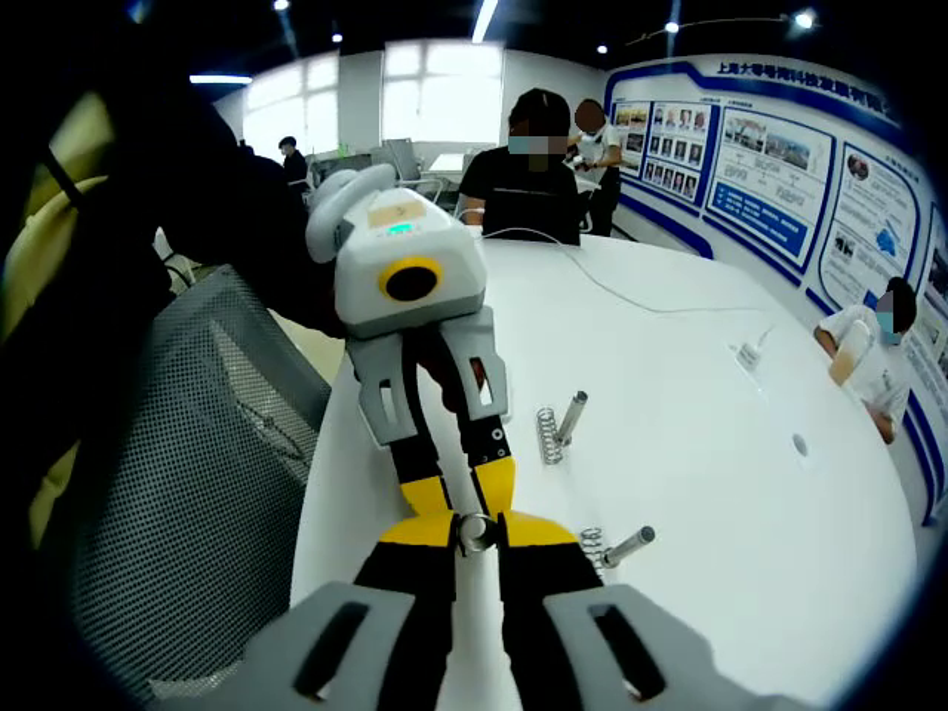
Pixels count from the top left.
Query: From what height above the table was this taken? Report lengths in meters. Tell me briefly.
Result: The camera is at 0.224 metres.
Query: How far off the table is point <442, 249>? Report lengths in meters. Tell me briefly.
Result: It's 0.177 metres up.
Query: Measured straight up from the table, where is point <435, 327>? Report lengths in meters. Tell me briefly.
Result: Its height is 0.124 metres.
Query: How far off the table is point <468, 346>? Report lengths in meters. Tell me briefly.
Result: It's 0.119 metres up.
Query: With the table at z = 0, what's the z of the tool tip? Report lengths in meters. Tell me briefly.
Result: The tips are 0.095 metres up.
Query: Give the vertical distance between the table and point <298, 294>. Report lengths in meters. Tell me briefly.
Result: Its height is 0.096 metres.
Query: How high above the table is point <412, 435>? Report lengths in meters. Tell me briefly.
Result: It's 0.095 metres up.
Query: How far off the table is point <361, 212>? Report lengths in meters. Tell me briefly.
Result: Its height is 0.191 metres.
